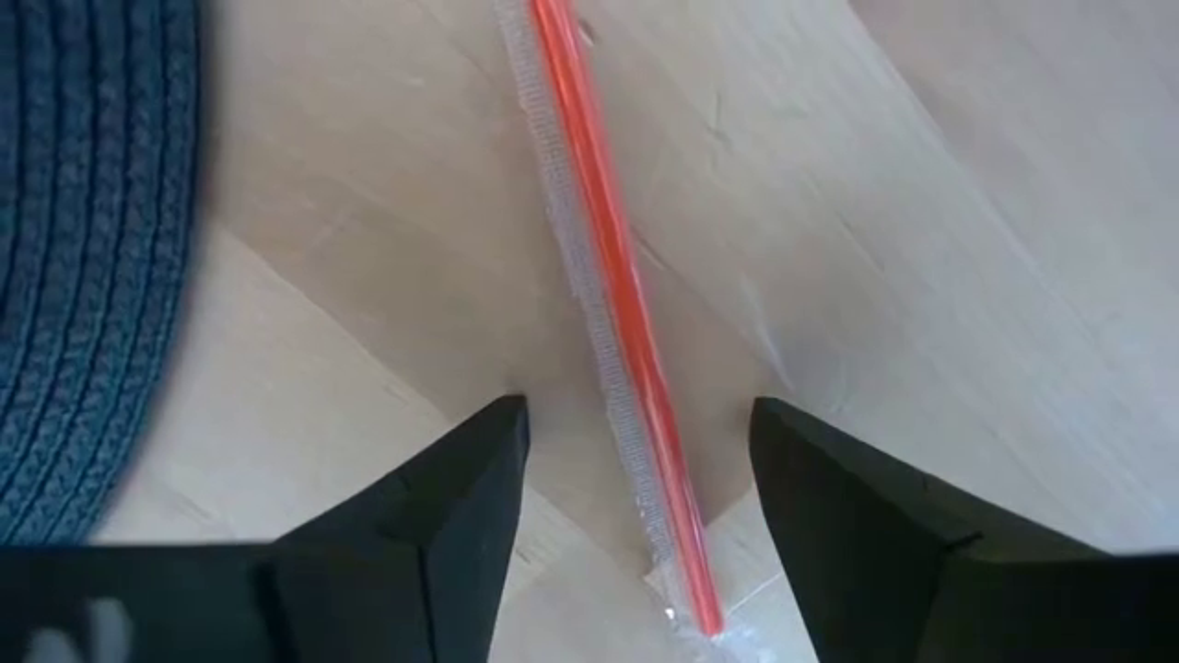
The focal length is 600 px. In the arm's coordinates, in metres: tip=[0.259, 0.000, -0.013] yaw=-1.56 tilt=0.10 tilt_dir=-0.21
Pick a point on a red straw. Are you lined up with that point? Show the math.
Red straw: pixel (619, 312)
Where the gripper would land: (642, 413)
Error right in the image ≈ -0.004 m
Error up in the image ≈ 0.020 m
Image right, in the arm's axes = (cos(yaw), sin(yaw)) = (cos(-1.56), sin(-1.56)) = (0.011, -1.000)
Image up, in the arm's axes = (-sin(yaw), cos(yaw)) = (1.000, 0.011)
Move = error right × image right + error up × image up = -0.004 × (0.011, -1.000) + 0.020 × (1.000, 0.011) = (0.020, 0.004) m
New position = tip + move = (0.259, 0.000) + (0.020, 0.004) = (0.279, 0.004) m
Length of the move = √(0.020² + 0.004²) = 0.02040 m
Lined up (within 0.02 m)? 0.02040 ≥ 0.02, so no
